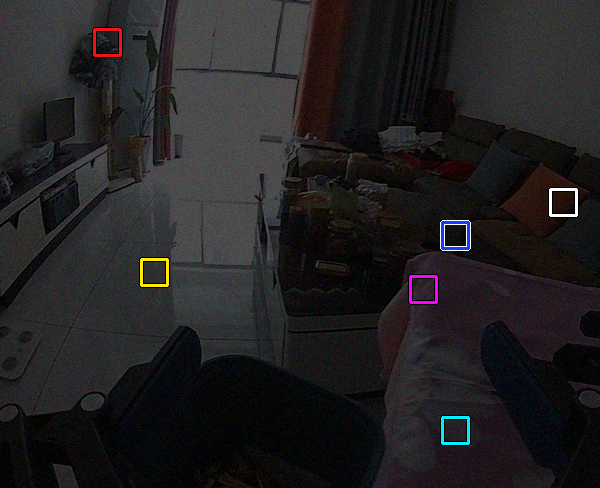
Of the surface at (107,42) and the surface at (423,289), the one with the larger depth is the surface at (107,42).
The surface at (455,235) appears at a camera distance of 1.77 meters.
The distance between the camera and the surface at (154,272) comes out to 1.64 meters.
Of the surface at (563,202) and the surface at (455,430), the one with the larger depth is the surface at (563,202).
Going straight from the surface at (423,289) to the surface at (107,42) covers 2.93 meters.
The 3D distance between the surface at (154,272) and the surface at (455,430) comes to 1.66 meters.
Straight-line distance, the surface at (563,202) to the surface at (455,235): 0.64 meters.
